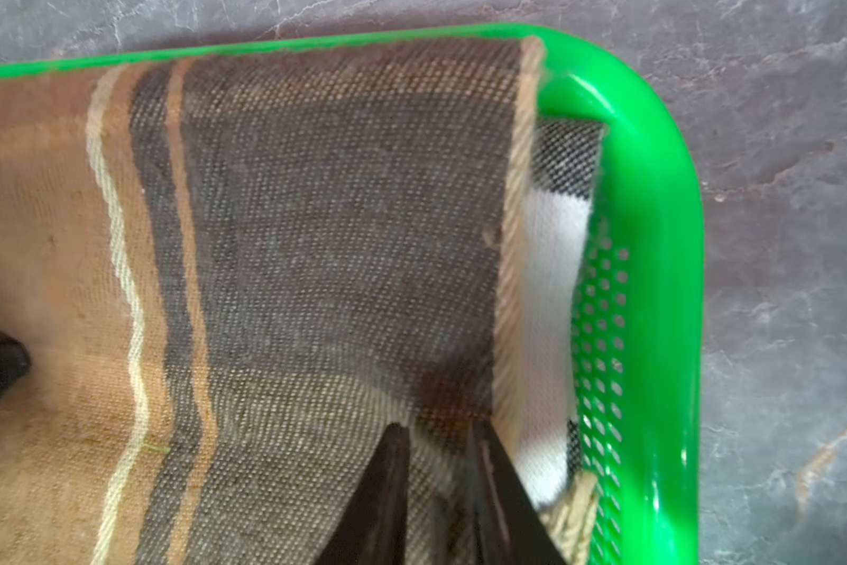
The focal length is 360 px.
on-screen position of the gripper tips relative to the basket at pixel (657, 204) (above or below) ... below
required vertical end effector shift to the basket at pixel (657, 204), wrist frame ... 2 in up
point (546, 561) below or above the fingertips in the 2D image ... below
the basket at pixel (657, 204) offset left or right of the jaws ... 3 in right
